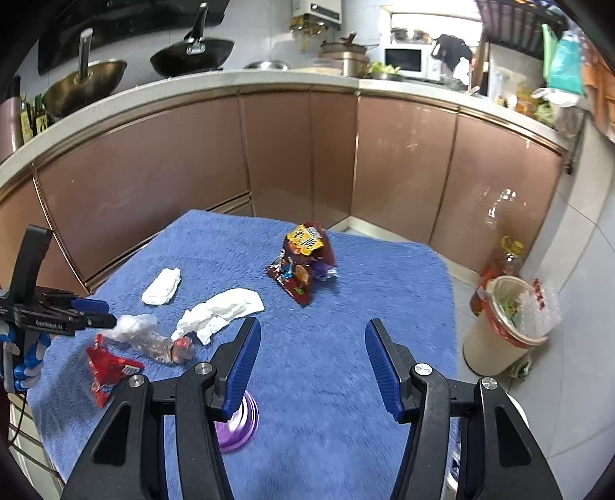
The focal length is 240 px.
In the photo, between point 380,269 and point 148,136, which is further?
point 148,136

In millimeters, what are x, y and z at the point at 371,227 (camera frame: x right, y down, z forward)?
(302, -181, 1190)

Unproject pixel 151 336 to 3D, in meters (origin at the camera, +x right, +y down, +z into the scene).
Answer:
(-0.195, 0.090, 0.228)

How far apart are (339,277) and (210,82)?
0.553 metres

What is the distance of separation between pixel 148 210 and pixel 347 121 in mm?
837

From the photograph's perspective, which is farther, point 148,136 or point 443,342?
point 148,136

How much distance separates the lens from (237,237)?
1.397 ft

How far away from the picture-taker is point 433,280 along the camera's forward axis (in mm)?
332

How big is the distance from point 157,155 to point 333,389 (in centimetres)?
58.5

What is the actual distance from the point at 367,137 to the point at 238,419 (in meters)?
1.085

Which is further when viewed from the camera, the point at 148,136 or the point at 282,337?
the point at 148,136

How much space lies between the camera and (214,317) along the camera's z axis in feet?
0.892

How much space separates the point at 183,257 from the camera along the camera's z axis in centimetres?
38.4

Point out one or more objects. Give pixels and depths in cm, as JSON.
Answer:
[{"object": "lined trash bin", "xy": [499, 327], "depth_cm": 48.1}, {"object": "purple lid", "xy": [240, 427], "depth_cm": 17.0}, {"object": "blue towel", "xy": [346, 365], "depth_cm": 24.0}]

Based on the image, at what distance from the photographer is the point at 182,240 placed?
0.426 metres

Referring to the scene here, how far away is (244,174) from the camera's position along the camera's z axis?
25.88 inches

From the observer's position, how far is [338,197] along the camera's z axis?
3.559 feet

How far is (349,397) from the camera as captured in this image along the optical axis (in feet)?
0.690
